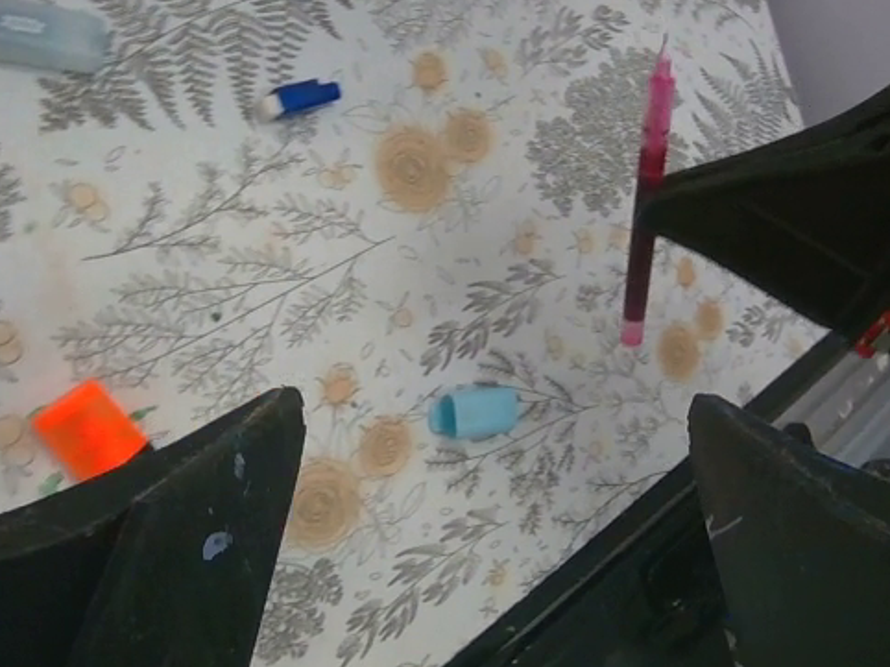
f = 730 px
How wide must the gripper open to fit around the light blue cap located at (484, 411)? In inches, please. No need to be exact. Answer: about 1 inch
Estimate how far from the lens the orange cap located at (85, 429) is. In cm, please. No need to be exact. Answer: about 27 centimeters
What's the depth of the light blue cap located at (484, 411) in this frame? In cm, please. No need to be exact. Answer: about 37 centimeters
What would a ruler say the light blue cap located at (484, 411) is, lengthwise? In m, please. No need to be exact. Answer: about 0.05 meters
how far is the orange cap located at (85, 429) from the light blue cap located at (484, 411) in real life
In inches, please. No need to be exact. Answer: about 7 inches
